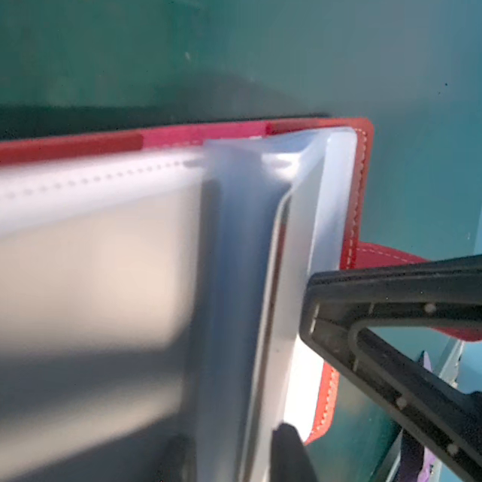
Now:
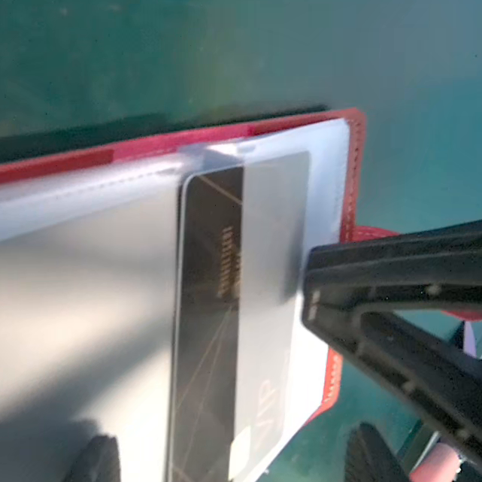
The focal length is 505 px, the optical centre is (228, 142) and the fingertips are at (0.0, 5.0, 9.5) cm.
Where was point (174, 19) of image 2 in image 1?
[159, 13]
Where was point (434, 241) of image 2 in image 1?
[431, 266]
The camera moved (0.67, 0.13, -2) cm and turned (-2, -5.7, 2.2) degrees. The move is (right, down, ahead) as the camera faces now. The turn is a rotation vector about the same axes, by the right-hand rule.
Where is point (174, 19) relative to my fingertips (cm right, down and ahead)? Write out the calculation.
Match in image 1: (159, 13)
Lens distortion: small
With the camera's turn undone = (159, 13) rotated by (2, 5.7, -2.2) degrees = (204, -3)
Disparity in x = 204 - 174 = 30 px
Pixels from centre = 204 - 228 = -24 px
Depth = (focal length * move right - pixels from centre * move ahead) / disparity = (505 * 0.67 - (-24) * (-2)) / 30 = (338.35 - 48) / 30 = 290.35 / 30 = 9.7 cm
Right of the camera ≈ -1.0 cm
Down from the camera ≈ -2.2 cm
From the fingertips = (right, down, depth) - fingertips = (-1.0, -2.2, 9.7) - (0.0, 5.0, 9.5) = (-1.0, -7.2, 0.2) cm
Between the fingers? no
